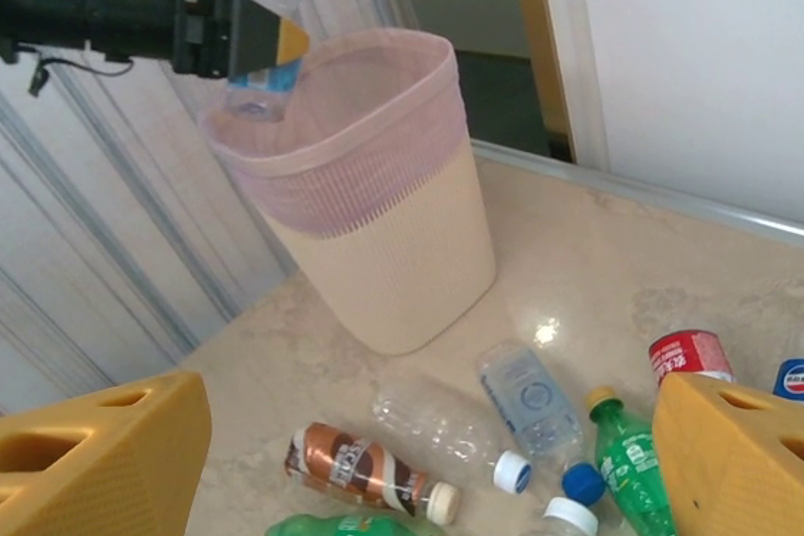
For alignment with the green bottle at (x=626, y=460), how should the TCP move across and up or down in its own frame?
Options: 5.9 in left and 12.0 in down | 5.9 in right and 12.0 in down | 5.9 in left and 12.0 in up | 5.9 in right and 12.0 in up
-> 5.9 in right and 12.0 in down
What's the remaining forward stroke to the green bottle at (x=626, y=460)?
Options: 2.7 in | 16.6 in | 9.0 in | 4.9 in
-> 9.0 in
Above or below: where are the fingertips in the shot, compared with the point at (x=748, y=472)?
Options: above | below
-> above
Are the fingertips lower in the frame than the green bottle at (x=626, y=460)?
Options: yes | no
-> no
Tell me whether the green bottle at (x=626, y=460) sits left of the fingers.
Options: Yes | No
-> No
